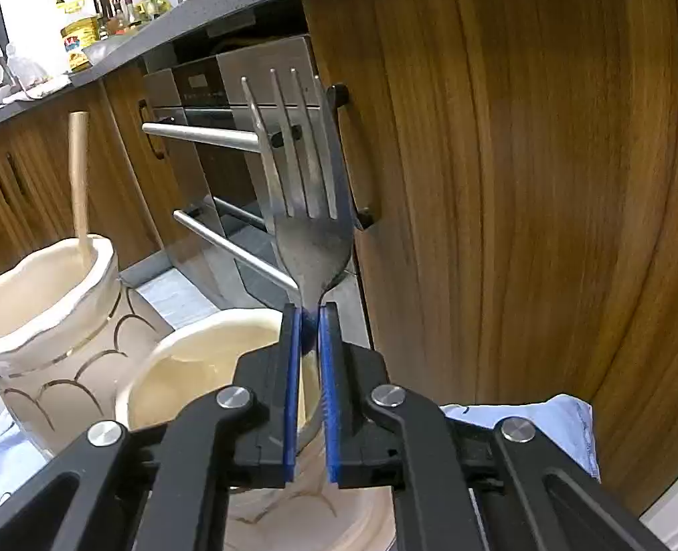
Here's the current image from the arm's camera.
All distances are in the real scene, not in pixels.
A straight line from pixel [227, 69] to pixel [509, 288] would be 428 millimeters long.
Along the camera's viewing axis, pixel [227, 69] is 476 millimeters out.
The Euclidean distance from pixel [100, 533] to pixel [25, 365] measures 100 millimeters.
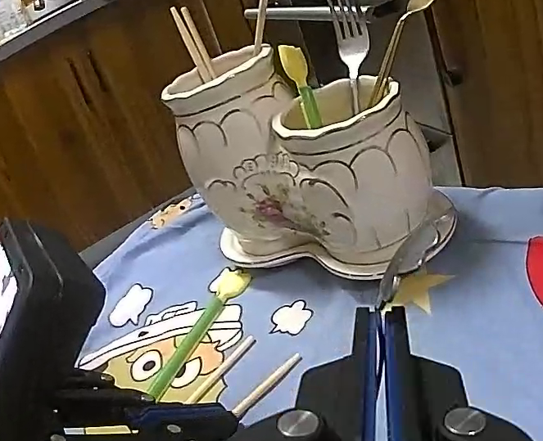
A straight line from pixel [109, 232] to pixel [174, 369] would be 1343 millimeters long.
Along the camera's viewing axis, pixel [174, 369] is 332 millimeters out.
The Euclidean distance from pixel [30, 294] to pixel [128, 164] measures 1443 millimeters.
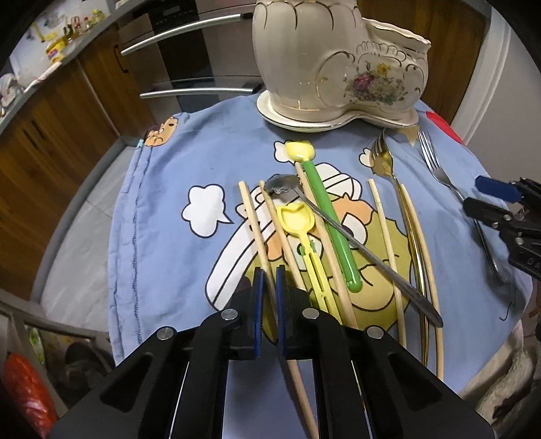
A straight line from pixel [374, 196] to pixel [136, 90] would be 933 millimeters long.
Along the camera's viewing axis, pixel [374, 196] is 150 millimeters out.
The Euclidean distance from pixel [397, 284] to pixel [200, 189] measures 163 millimeters.
